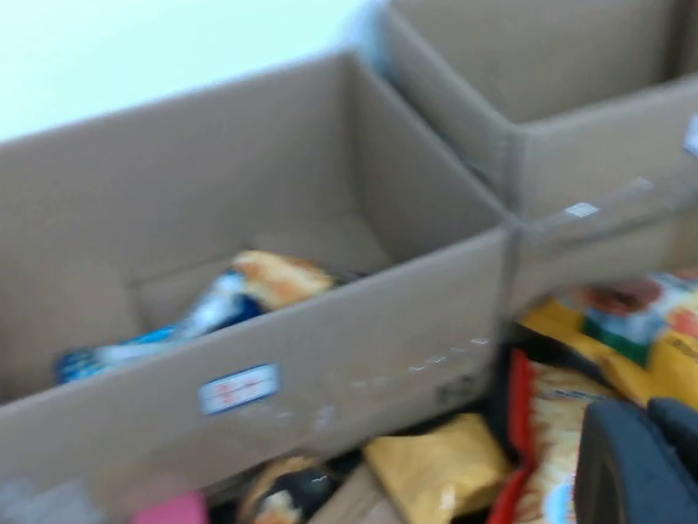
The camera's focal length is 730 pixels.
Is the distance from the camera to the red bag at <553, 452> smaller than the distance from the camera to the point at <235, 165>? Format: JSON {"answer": true}
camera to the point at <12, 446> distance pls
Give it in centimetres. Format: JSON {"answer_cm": 32.1}
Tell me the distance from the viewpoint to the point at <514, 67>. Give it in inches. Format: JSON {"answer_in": 21.7}
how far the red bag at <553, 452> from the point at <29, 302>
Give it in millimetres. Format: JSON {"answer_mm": 361}
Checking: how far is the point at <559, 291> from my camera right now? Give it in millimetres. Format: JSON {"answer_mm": 443}
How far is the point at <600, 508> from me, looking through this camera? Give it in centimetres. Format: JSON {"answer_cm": 10.0}
